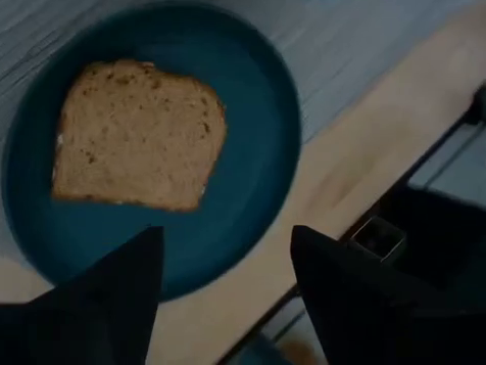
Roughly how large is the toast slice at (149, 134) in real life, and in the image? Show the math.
Actual size ≈ 11.2 cm
Endpoints: (59, 126), (223, 142)
Size in pixels = √((223 − 59)² + (142 − 126)²) = 165 px
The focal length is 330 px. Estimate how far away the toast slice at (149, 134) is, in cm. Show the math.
Distance from the camera = focal length × actual size / size in pixels = 330 × 11.2 / 165 = 22.4 cm
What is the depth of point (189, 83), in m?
0.21
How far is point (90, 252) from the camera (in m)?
0.22
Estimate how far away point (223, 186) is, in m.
0.28
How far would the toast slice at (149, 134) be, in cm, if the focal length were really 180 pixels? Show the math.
Distance from the camera = focal length × actual size / size in pixels = 180 × 11.2 / 165 = 12.2 cm
